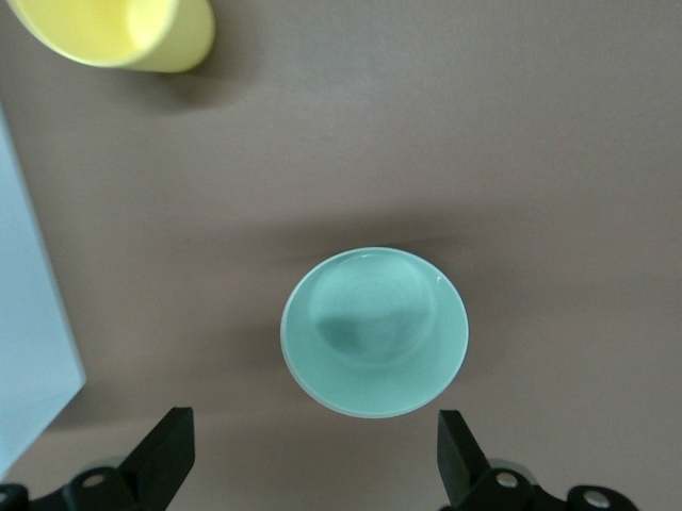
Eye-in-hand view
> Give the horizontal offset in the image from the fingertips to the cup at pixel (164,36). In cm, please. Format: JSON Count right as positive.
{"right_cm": -8.0}
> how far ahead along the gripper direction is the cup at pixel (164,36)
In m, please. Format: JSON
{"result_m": 0.057}
